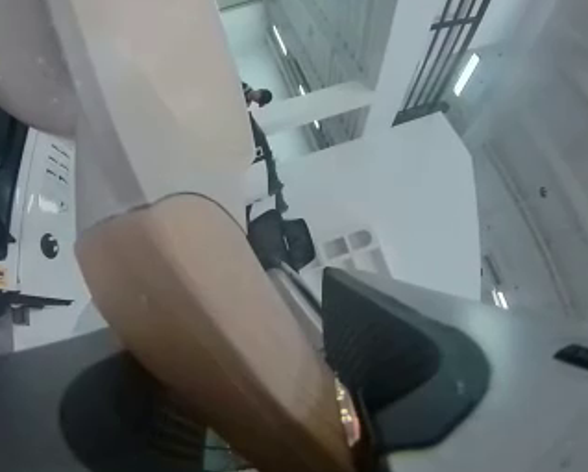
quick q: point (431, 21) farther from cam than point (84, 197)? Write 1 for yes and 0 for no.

1

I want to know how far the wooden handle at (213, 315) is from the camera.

Approx. 6.9 centimeters

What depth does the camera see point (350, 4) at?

Approx. 262.6 centimeters

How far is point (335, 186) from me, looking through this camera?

Approx. 343.1 centimeters

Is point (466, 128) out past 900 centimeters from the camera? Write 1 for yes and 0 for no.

0

